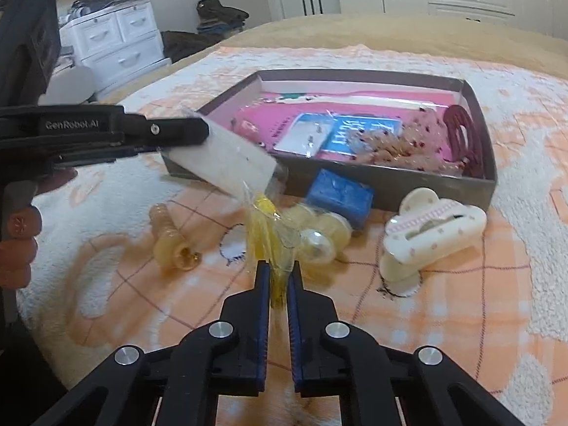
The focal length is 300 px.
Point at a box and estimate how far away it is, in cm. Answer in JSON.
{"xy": [391, 184], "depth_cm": 19.6}
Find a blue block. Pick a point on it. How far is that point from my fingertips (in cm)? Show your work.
Where the fingertips would meet: pixel (280, 279), depth: about 12.9 cm
Blue block: pixel (333, 193), depth: about 19.2 cm
Ahead = object depth - fingertip depth = 19.2 - 12.9 = 6.3 cm
Right of the fingertips: about 3.5 cm
Down from the fingertips: about -3.8 cm
Total distance = sqrt(ahead^2 + right^2 + down^2) = sqrt(6.3^2 + 3.5^2 + (-3.8)^2) = 8.1 cm
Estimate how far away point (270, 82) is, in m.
0.43
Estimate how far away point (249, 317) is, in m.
0.08
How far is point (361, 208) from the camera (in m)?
0.19
